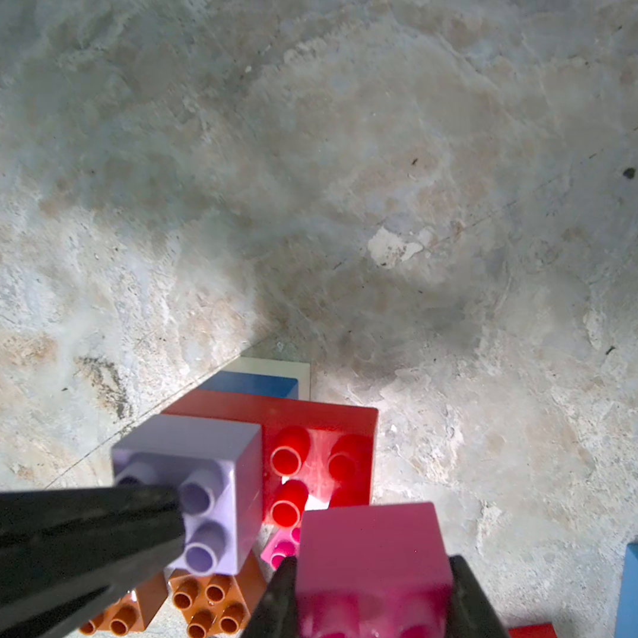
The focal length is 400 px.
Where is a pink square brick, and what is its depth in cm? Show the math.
Location: (374, 567)
Opposite edges: (297, 606), (451, 592)
Size in pixels = sqrt((451 - 297)^2 + (606 - 592)^2) = 155 px
Physical size ≈ 3.1 cm
Depth = focal length * physical size / size in pixels = 400 * 3.1 / 155 = 8.0 cm
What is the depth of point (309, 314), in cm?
16.3
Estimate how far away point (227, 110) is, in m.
0.147
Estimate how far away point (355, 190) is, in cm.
15.0
